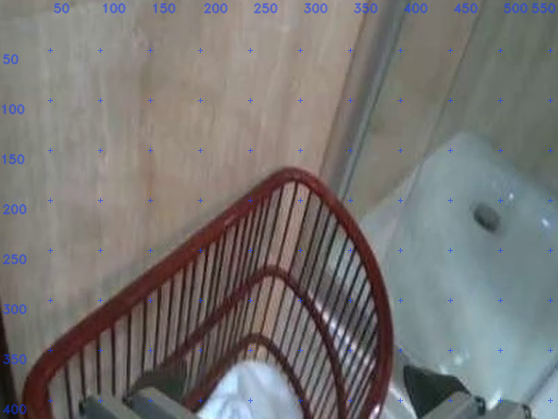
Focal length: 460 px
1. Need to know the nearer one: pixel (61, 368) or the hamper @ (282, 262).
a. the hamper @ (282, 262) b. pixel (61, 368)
b. pixel (61, 368)
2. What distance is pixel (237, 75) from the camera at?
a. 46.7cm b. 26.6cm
a. 46.7cm
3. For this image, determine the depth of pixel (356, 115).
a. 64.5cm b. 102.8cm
a. 64.5cm
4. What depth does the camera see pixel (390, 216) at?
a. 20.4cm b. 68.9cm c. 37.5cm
b. 68.9cm
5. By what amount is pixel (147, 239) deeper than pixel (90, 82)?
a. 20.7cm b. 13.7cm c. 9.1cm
b. 13.7cm
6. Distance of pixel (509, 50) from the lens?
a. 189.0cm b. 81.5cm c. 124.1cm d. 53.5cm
d. 53.5cm
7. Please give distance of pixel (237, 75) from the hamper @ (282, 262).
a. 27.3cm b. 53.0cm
a. 27.3cm
